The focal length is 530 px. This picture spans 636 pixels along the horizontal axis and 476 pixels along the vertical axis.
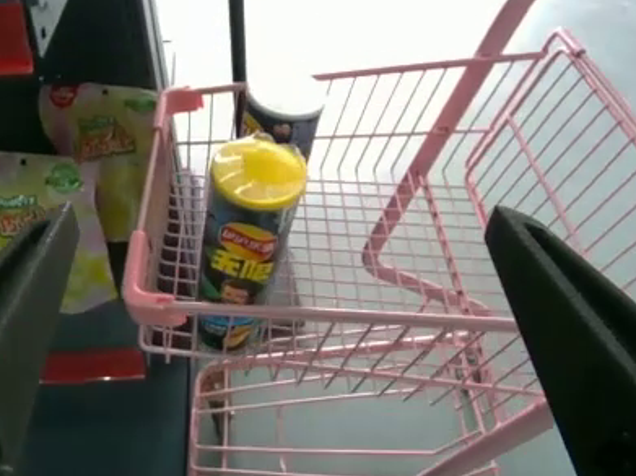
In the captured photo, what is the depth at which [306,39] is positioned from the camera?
7.248 feet

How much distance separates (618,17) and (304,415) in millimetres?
2233

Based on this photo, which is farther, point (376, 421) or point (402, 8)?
point (402, 8)

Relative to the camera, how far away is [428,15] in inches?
93.60

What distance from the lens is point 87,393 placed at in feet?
3.131

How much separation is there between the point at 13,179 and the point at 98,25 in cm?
21.2

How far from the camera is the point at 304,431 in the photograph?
107.5 cm

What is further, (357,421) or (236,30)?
(357,421)

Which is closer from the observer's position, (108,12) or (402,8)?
(108,12)

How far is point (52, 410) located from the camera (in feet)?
3.069

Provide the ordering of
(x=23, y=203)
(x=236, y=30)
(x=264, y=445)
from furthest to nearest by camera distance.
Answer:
(x=264, y=445) → (x=236, y=30) → (x=23, y=203)

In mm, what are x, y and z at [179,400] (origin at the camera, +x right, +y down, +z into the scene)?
(-255, 303, 970)

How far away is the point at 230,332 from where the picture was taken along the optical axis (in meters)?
0.481

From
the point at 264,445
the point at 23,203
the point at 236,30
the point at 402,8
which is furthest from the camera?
the point at 402,8

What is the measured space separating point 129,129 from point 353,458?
75.6cm

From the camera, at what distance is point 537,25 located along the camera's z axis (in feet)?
7.735

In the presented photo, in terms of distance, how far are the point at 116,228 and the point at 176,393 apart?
0.420 m

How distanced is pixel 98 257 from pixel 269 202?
1.035 feet

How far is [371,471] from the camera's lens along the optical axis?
3.412 ft

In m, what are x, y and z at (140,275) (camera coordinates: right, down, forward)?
(-0.143, 0.031, 0.421)

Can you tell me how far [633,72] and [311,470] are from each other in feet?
6.281

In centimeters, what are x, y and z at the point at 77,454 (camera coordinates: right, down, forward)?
(-42.2, 38.3, 89.4)

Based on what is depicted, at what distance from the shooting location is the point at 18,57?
0.304 meters
